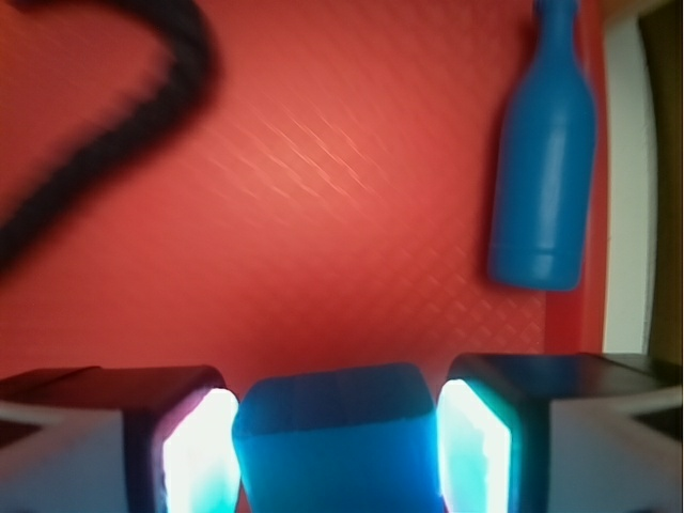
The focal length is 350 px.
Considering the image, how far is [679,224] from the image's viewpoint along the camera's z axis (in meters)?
0.157

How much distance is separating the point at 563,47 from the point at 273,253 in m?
0.140

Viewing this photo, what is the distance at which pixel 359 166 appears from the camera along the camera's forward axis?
0.147m

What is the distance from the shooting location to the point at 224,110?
13.8cm

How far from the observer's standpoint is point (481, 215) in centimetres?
15.5

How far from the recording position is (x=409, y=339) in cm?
15.9

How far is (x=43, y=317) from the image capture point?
141mm

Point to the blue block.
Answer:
(338, 453)

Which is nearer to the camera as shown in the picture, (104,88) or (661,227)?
(104,88)

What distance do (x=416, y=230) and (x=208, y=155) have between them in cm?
9.2

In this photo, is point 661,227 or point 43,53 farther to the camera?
point 661,227

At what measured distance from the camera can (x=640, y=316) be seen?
6.70 inches

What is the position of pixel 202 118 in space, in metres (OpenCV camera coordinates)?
(-0.049, -0.057, 0.138)

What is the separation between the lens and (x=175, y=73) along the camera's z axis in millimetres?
134

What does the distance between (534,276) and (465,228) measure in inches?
1.41

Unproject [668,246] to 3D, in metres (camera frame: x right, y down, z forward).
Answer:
(0.176, -0.008, 0.163)

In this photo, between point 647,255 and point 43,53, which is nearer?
point 43,53
